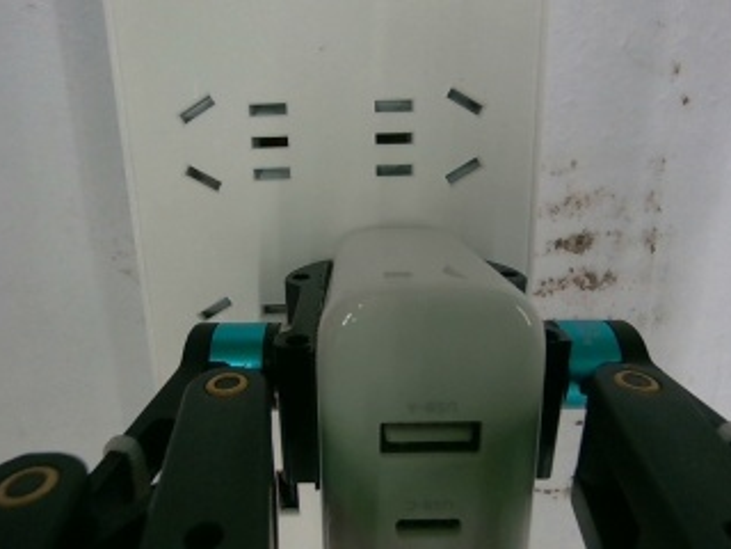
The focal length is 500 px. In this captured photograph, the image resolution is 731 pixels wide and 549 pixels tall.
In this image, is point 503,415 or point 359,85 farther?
point 359,85

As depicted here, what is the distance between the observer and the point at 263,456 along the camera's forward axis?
5.7 cm

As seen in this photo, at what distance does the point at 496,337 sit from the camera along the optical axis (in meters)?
0.062

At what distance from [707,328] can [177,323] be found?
14.4cm

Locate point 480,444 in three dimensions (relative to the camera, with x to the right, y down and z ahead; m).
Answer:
(0.015, 0.022, 0.065)

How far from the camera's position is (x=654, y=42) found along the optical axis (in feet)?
0.411

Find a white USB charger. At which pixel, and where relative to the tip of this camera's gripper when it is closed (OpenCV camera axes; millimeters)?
(430, 378), offset (3, 7, -50)

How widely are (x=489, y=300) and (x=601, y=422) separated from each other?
2.5 cm

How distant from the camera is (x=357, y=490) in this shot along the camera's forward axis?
66 mm

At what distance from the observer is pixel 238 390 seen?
6.9 centimetres

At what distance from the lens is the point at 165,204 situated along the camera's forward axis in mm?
102

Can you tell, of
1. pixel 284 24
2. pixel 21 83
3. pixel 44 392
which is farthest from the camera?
pixel 44 392

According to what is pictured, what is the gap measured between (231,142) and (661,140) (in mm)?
109

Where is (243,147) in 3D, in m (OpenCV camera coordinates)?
(-0.025, -0.026, 0.100)

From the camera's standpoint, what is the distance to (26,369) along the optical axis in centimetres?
14.0

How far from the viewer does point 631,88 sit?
0.128 metres

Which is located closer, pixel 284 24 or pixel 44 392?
pixel 284 24

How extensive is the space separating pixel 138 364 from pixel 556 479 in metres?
0.129
